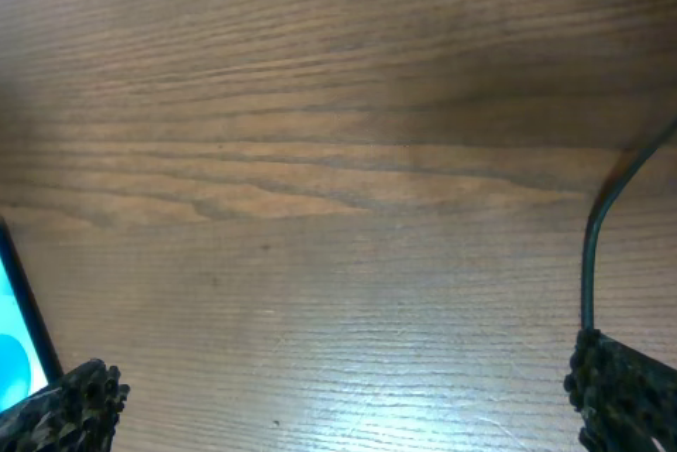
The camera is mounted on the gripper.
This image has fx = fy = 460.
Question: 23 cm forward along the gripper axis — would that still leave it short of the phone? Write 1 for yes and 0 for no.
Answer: 0

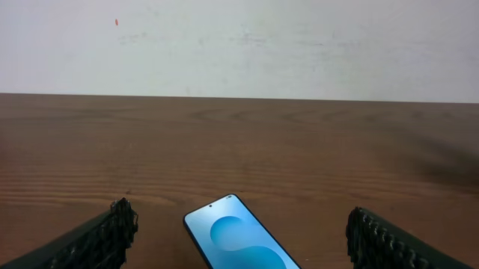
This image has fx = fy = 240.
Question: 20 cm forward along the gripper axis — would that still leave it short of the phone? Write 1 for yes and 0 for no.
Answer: 0

